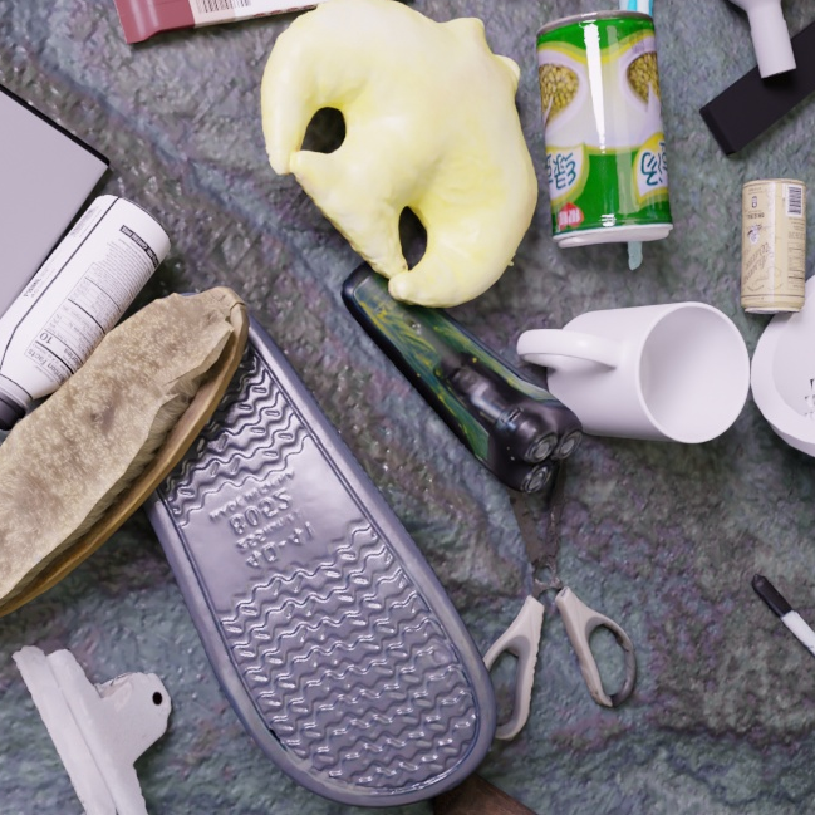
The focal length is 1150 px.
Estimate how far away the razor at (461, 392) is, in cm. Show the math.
Edge pixels: (341, 284), (559, 468)
Real size parallel to the image plane: about 15.0 cm
Size in pixels = sqrt((559 - 341)^2 + (468 - 284)^2) = 285 px
Depth = focal length * real size / size in pixels = 1150 * 15.0 / 285 = 60.5 cm
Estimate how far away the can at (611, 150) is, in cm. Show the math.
Edge pixels: (615, 11), (636, 260)
Real size parallel to the image plane: about 14.0 cm
Size in pixels = sqrt((636 - 615)^2 + (260 - 11)^2) = 250 px
Depth = focal length * real size / size in pixels = 1150 * 14.0 / 250 = 64.4 cm
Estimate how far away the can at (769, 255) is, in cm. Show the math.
Edge pixels: (773, 178), (773, 314)
Real size parallel to the image plane: about 8.4 cm
Size in pixels = 314 - 178 = 136 px
Depth = focal length * real size / size in pixels = 1150 * 8.4 / 136 = 71.0 cm
